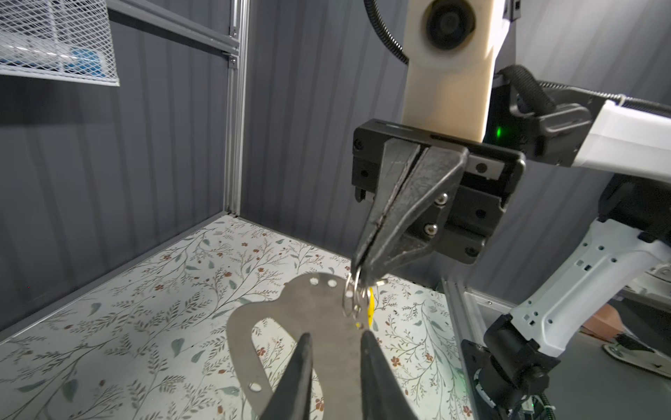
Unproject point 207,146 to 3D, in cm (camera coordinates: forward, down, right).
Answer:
(66.5, -16.8, -36.2)

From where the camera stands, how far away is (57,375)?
31.9 cm

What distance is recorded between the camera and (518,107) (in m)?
0.202

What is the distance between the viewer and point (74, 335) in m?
0.366

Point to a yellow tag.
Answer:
(370, 313)

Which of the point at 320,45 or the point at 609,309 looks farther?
the point at 609,309

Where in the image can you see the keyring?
[349,297]

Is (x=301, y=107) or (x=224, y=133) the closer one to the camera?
(x=301, y=107)

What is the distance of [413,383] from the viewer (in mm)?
422

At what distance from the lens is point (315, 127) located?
0.672 meters

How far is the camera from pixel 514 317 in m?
0.382

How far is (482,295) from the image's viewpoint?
700 millimetres

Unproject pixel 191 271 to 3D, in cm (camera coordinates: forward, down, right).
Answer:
(52.7, 12.9, -32.3)

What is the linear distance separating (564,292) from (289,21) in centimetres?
76.8

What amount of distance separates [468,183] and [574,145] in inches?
5.61

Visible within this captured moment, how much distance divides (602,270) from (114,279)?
0.822 meters

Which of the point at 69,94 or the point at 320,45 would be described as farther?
the point at 320,45

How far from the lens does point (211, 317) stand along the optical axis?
1.452 feet

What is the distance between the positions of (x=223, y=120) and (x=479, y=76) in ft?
2.386
